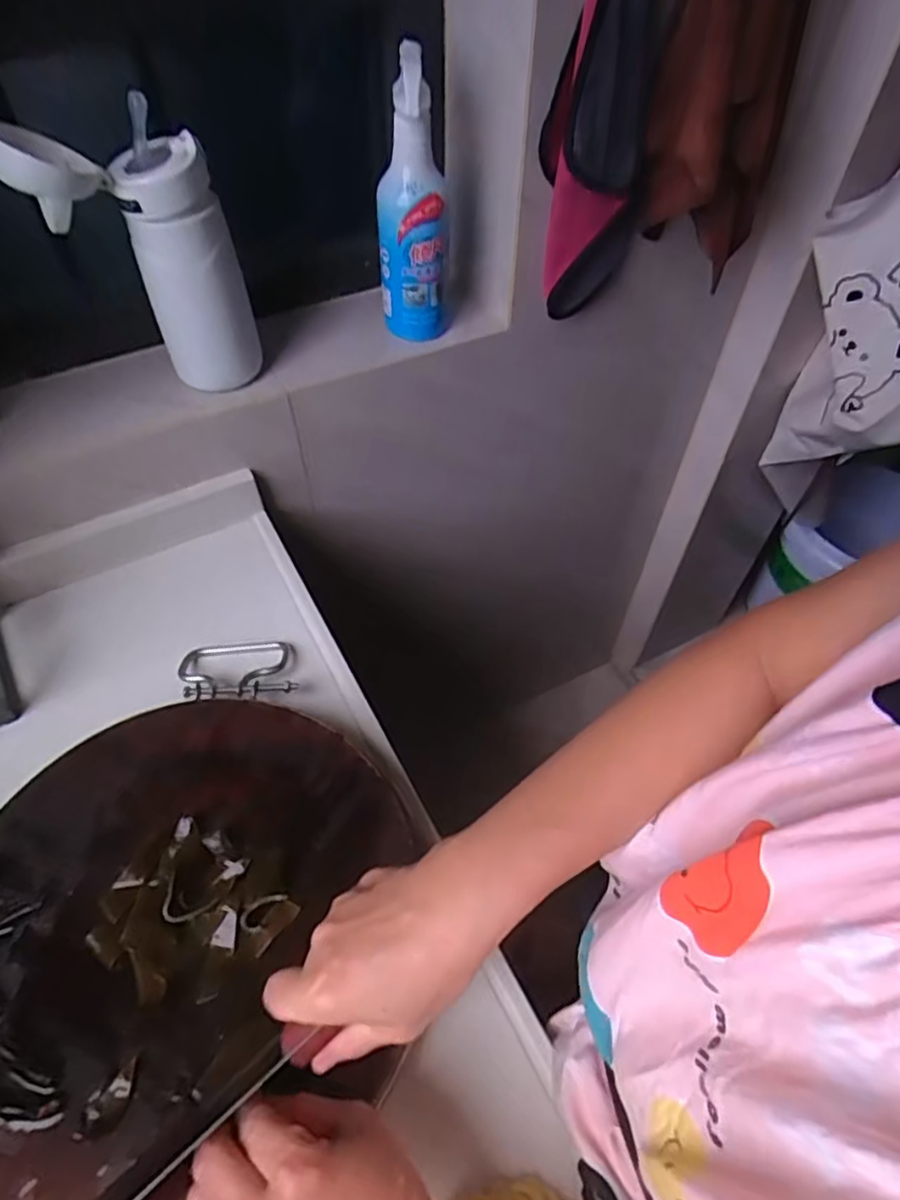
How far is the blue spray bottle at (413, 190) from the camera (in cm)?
60.2
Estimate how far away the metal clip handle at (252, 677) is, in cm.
55.7
